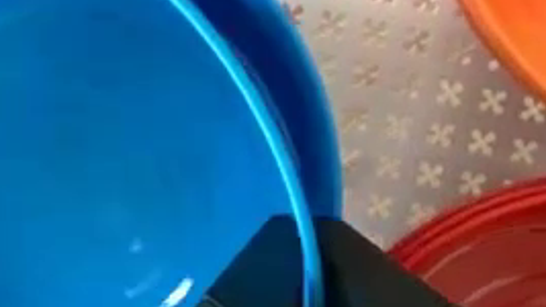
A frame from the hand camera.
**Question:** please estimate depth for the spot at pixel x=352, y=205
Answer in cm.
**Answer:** 18.8

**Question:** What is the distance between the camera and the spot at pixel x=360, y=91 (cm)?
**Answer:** 18.3

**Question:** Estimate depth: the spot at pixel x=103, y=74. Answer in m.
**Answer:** 0.134

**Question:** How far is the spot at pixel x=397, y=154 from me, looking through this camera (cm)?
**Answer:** 18.5

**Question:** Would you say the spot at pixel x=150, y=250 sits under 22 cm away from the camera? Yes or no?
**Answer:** yes

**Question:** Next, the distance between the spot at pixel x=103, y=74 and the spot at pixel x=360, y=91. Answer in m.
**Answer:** 0.076

